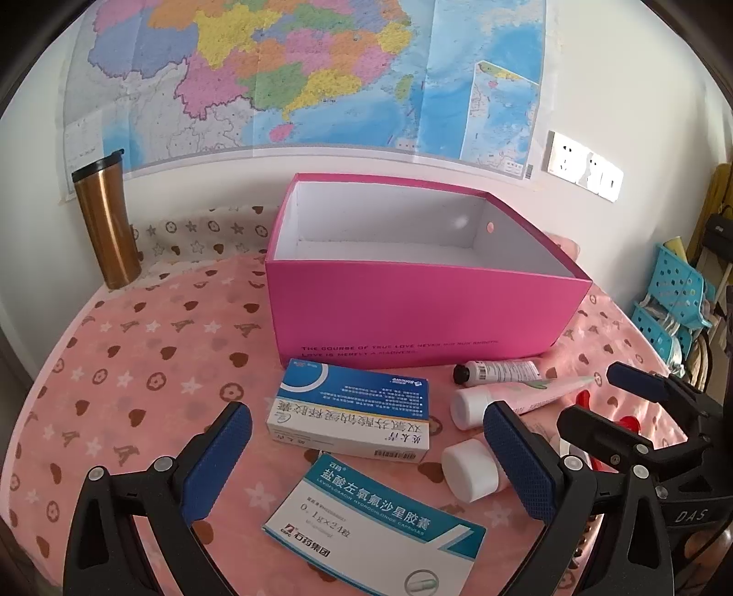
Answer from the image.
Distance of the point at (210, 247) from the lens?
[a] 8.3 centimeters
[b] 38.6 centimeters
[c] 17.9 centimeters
b
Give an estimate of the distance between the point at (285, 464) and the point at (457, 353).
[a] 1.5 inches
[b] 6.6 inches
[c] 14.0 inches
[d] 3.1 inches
b
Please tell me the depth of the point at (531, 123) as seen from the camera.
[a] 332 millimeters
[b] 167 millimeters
a
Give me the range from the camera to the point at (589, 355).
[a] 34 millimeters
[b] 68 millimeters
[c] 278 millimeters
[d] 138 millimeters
c
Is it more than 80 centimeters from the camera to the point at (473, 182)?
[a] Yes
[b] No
b
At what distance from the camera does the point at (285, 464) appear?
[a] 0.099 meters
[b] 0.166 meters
b
